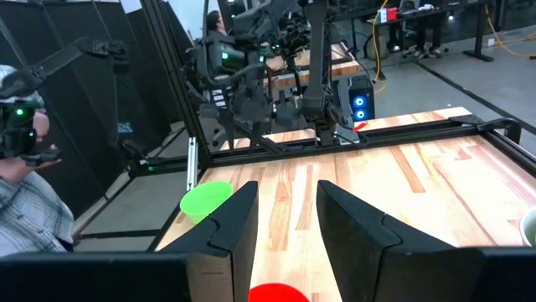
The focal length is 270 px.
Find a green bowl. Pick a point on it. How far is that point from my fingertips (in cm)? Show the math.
Where the fingertips would meet: at (294, 197), depth ≈ 10.9 cm
Green bowl: at (207, 196), depth ≈ 63.8 cm
Ahead = object depth - fingertip depth = 63.8 - 10.9 = 52.9 cm
Right of the fingertips ≈ -15.2 cm
Down from the fingertips ≈ 8.8 cm
Total distance = √(ahead² + right² + down²) = √(52.9² + (-15.2)² + 8.8²) = 55.7 cm
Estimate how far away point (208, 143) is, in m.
0.867
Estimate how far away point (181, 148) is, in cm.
343.7
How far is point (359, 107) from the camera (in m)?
2.455
